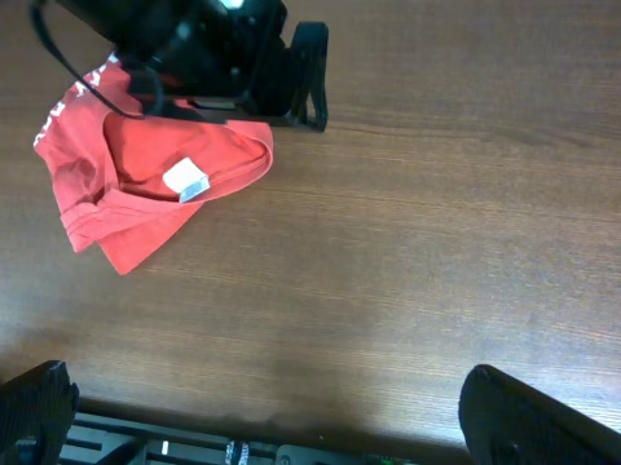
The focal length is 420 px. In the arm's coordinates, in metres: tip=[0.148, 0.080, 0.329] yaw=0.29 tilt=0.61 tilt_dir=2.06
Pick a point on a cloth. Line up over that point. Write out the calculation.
Cloth: pixel (109, 154)
Going straight down, the gripper lands at: (310, 320)
Offset right in the image ≈ -0.203 m
Offset up in the image ≈ 0.166 m
Image right, in the arm's axes = (cos(yaw), sin(yaw)) = (cos(0.29), sin(0.29)) = (0.958, 0.286)
Image up, in the arm's axes = (-sin(yaw), cos(yaw)) = (-0.286, 0.958)
Move = offset right · image right + offset up · image up = -0.203 · (0.958, 0.286) + 0.166 · (-0.286, 0.958) = (-0.242, 0.101) m
Goal = tip + move = (0.148, 0.080) + (-0.242, 0.101) = (-0.094, 0.181) m
Distance to move = √((-0.242)² + 0.101²) = 0.262 m
Lined up before moving (within 0.02 m)? 0.262 ≥ 0.02, so no
